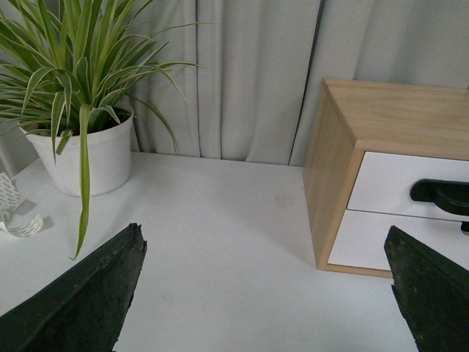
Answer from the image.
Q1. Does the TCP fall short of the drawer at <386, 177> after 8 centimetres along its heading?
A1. yes

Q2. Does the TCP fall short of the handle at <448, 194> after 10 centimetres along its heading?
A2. yes

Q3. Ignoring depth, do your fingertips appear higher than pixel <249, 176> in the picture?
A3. no

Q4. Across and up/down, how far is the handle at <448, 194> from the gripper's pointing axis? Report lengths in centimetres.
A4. 21.9 centimetres right, 10.1 centimetres down

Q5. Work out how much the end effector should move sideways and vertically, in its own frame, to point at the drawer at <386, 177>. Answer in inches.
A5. 6.3 inches right, 3.6 inches down

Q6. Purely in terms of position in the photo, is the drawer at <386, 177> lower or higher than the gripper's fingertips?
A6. higher

